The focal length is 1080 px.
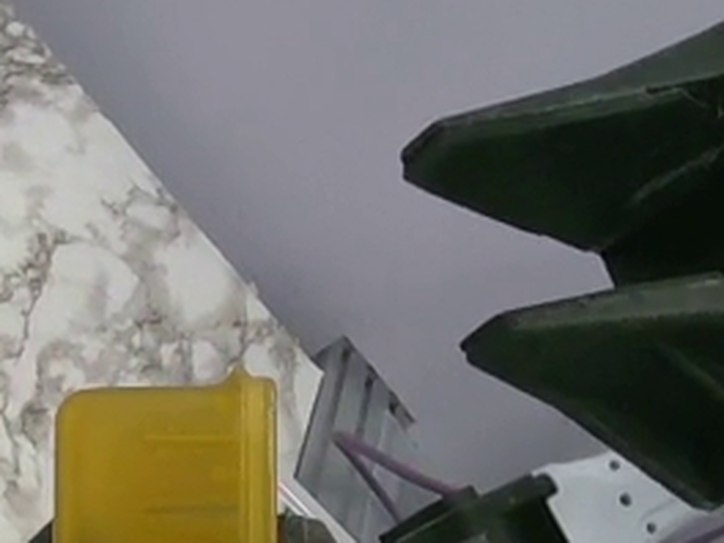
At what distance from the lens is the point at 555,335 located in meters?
0.203

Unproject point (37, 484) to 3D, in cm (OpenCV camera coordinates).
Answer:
(-14.3, 9.3, 45.5)

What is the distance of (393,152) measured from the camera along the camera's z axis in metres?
0.763

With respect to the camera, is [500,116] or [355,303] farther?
[355,303]

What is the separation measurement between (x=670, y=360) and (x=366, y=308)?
0.597 metres

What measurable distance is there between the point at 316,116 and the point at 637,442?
55.1cm

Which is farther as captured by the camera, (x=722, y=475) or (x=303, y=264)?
(x=303, y=264)

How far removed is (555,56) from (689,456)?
52.5 cm

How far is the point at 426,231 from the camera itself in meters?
0.784

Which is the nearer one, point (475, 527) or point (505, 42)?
point (475, 527)

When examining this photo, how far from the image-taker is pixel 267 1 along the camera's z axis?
2.403 feet

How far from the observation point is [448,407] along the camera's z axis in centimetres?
84.3

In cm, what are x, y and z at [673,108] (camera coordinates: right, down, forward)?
(6.4, -3.3, 23.8)

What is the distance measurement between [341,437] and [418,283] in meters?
0.161

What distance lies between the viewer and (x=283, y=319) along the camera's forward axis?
81.5 cm

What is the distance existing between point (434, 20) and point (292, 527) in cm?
62.8

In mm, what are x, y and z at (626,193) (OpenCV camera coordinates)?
(59, -17, 257)

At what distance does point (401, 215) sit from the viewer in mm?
780

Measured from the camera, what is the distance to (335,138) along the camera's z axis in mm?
763

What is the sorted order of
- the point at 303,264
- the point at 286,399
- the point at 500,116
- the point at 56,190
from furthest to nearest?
the point at 303,264, the point at 286,399, the point at 56,190, the point at 500,116

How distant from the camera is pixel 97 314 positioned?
575 mm

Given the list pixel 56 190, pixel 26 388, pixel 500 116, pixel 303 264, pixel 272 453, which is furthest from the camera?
pixel 303 264

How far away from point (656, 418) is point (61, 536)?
0.503ft
